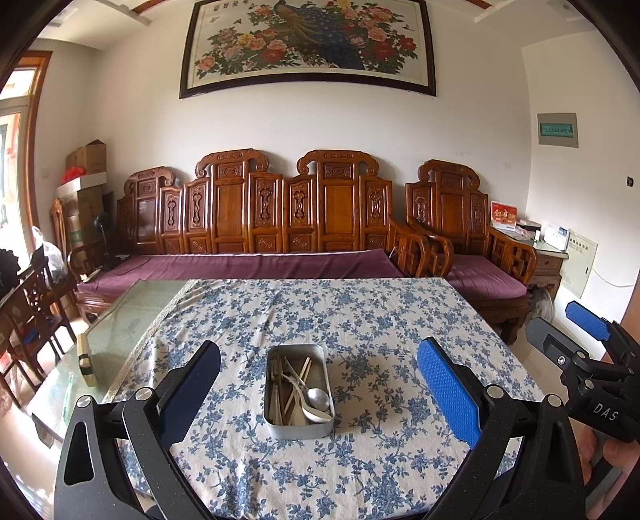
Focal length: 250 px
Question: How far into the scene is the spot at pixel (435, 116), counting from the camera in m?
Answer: 1.34

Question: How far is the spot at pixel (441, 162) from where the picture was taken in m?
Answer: 1.43

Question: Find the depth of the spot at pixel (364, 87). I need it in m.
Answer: 1.27

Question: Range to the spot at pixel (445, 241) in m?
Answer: 1.03

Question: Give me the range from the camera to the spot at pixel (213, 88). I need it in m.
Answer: 1.22

